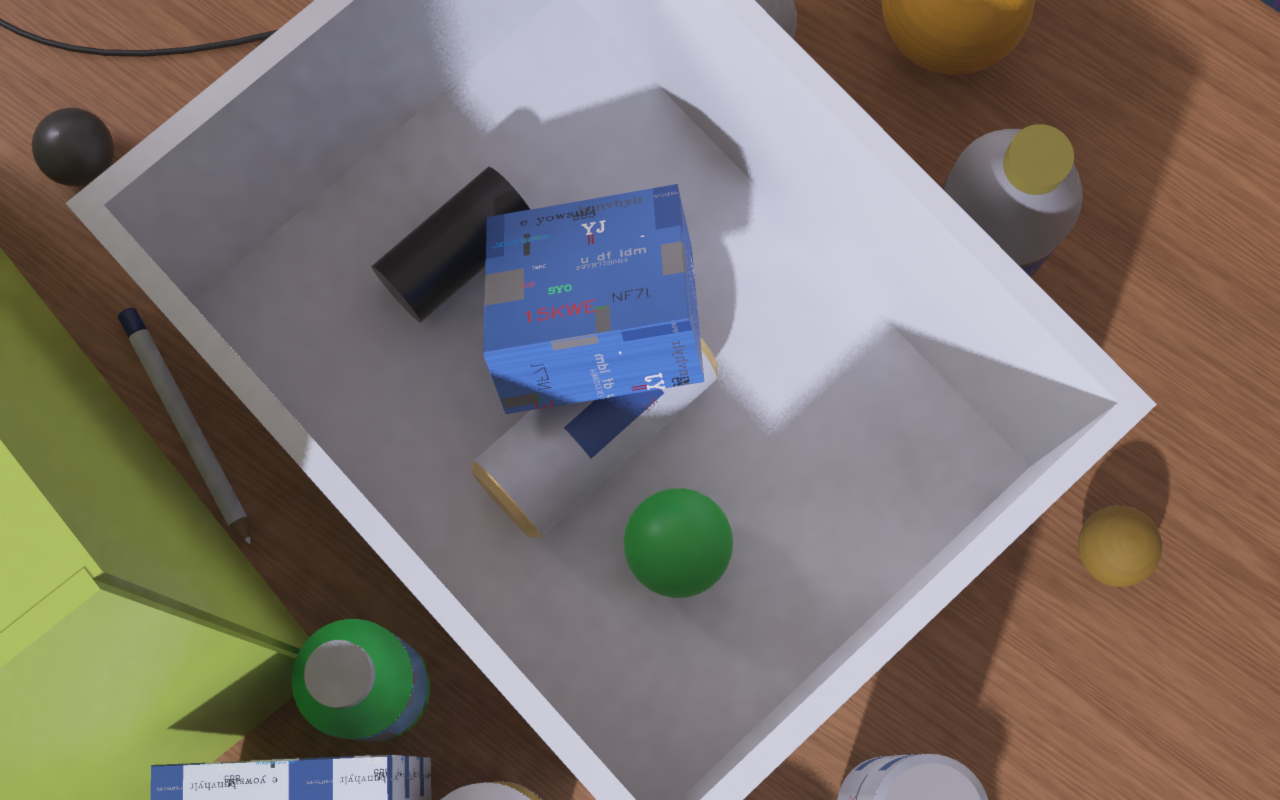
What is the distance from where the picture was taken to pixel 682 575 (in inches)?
34.29

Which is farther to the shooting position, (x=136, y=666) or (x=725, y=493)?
(x=725, y=493)

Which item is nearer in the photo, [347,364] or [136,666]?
[136,666]

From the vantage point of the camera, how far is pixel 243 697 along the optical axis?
810mm

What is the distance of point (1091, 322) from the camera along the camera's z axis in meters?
0.956

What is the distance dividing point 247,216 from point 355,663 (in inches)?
10.44

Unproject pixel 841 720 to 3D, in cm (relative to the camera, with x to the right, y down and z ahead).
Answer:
(10.6, 16.8, 90.8)

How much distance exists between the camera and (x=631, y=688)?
0.907 meters

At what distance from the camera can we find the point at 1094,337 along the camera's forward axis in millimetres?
954

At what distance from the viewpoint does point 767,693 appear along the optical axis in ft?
2.978

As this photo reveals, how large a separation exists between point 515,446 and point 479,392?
0.067 metres

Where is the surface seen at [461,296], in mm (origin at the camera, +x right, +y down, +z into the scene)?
(-98, -57, 950)

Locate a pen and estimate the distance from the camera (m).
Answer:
(184, 422), 0.925 m

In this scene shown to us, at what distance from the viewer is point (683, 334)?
0.835 m

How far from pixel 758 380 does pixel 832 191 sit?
12.2 cm

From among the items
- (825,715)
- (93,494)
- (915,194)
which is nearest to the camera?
(93,494)

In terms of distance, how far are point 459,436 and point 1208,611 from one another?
16.23 inches

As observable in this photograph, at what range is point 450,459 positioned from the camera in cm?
93.1
